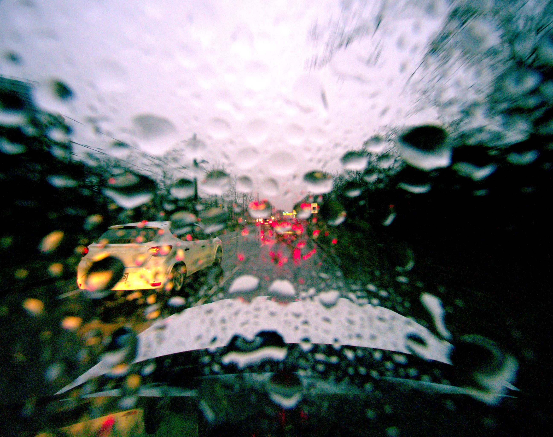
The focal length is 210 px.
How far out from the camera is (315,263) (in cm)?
3565

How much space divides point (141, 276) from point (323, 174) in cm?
3431

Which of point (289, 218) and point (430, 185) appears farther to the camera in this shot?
point (289, 218)

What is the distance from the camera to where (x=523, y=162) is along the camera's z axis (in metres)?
7.35

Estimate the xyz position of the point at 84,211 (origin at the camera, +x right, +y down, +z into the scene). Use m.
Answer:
(-34.73, -1.05, 36.68)

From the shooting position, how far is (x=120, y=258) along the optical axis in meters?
3.24

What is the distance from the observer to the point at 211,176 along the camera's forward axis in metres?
22.6

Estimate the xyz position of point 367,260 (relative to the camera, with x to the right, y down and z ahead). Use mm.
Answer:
(2771, 1376, 6613)

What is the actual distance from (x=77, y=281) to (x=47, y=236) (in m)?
31.5

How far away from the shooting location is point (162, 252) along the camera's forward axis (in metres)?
3.75

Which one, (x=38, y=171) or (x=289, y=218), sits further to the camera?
(x=38, y=171)

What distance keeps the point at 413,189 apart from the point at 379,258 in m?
5.13

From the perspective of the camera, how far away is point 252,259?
788 cm

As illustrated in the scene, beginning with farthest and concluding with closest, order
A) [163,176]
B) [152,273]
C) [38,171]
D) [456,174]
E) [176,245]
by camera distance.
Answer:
[38,171] > [163,176] > [456,174] > [176,245] > [152,273]

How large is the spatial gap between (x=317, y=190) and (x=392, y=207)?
2372cm

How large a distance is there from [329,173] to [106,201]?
38023 mm

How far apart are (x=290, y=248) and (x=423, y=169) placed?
8630mm

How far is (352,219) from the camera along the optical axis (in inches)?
791

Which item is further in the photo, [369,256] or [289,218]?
[289,218]

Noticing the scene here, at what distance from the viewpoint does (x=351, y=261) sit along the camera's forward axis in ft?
22.1

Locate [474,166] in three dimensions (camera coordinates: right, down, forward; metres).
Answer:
(7.97, -2.06, 8.52)

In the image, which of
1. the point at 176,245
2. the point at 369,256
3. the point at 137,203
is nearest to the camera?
the point at 176,245

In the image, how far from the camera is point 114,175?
22.5 metres
